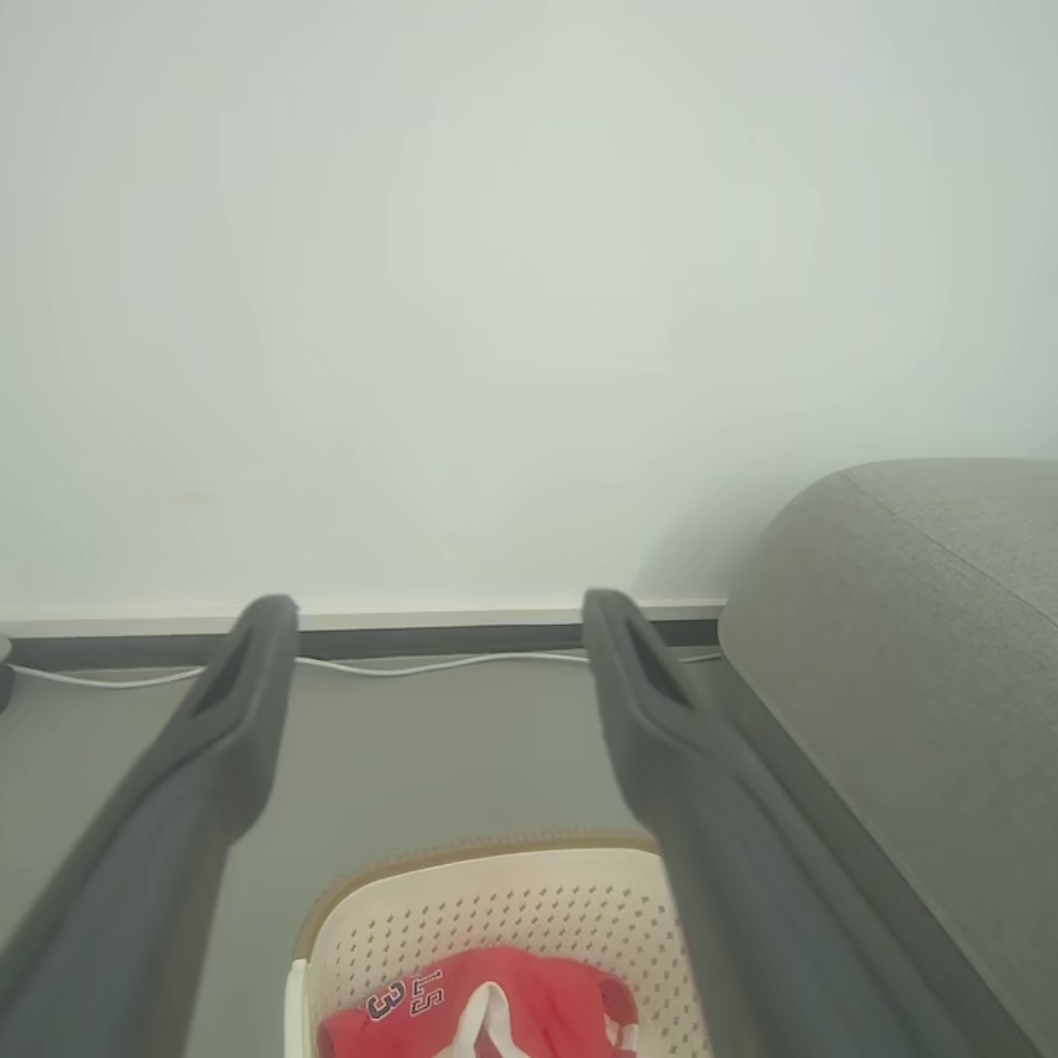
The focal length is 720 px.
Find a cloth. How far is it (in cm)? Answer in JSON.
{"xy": [494, 1004], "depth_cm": 47.1}
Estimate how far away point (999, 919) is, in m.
0.479
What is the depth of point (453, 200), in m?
0.603
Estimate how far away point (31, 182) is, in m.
0.530
